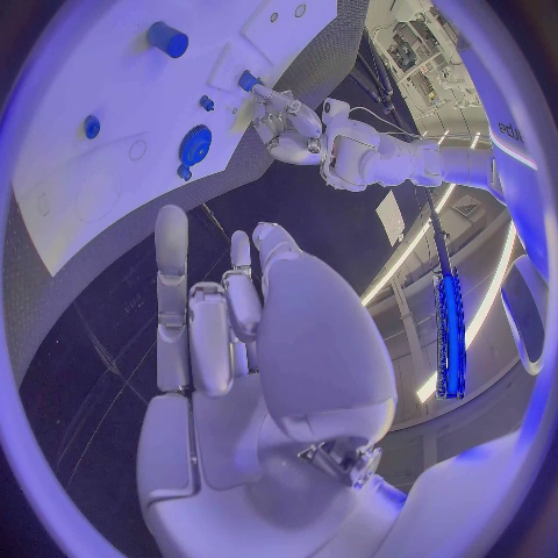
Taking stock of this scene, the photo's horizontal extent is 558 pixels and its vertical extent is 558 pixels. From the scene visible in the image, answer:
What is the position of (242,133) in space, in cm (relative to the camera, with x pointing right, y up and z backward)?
(-7.2, 26.4, -29.3)

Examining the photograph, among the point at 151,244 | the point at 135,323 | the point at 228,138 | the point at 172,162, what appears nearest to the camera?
the point at 172,162

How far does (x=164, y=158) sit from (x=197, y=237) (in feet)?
2.357

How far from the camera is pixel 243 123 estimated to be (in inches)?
10.44

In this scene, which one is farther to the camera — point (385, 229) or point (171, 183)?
point (385, 229)

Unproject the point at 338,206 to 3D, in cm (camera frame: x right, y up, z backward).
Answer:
(43.8, 39.1, -96.6)

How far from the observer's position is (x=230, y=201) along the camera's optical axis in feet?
3.303

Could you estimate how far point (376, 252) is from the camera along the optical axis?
1027 millimetres

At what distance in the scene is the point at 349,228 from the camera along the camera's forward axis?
1.001 m

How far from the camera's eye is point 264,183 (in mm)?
946

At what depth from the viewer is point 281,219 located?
1031 millimetres

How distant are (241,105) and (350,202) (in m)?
0.954

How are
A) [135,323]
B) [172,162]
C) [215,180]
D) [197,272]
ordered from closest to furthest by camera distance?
1. [172,162]
2. [215,180]
3. [135,323]
4. [197,272]

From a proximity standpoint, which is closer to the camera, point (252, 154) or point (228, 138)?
point (228, 138)

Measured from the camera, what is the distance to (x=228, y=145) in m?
0.292

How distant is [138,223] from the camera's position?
20.9cm

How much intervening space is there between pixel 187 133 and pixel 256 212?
2.885 feet

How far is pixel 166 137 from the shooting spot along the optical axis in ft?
0.474

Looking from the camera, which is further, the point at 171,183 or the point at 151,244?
the point at 151,244

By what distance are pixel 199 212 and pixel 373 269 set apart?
1.275m

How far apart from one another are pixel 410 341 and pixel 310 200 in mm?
1856

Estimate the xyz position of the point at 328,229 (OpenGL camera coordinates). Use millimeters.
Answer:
(374, 269, -1022)

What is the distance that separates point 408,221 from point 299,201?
897 mm
